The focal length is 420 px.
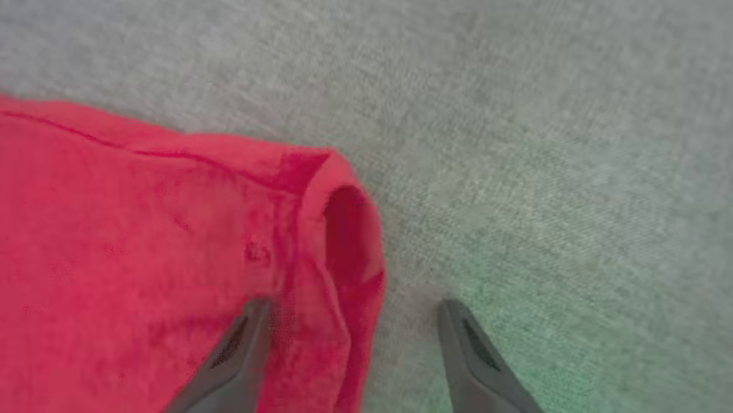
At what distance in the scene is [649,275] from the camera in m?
0.109

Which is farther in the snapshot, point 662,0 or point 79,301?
point 662,0

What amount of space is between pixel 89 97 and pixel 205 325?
0.064 m

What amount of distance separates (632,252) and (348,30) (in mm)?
92

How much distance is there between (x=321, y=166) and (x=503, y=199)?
4.6cm

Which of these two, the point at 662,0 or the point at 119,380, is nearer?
the point at 119,380

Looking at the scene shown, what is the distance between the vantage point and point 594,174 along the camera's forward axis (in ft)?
0.366

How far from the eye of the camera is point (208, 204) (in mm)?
105

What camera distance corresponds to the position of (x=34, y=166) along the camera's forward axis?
103 mm

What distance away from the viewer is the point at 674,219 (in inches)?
4.43

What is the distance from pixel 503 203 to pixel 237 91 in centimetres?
7.2

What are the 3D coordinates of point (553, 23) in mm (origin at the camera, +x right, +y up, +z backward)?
(50, 49, -118)

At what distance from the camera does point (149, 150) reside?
0.103 meters

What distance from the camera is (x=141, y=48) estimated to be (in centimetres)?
10.6

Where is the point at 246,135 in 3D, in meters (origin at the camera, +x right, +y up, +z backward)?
(-0.030, 0.017, -0.105)

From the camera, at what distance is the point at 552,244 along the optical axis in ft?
0.352

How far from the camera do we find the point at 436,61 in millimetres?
112

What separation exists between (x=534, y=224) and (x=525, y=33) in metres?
0.051

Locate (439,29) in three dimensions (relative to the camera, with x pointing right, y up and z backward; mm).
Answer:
(19, 46, -114)
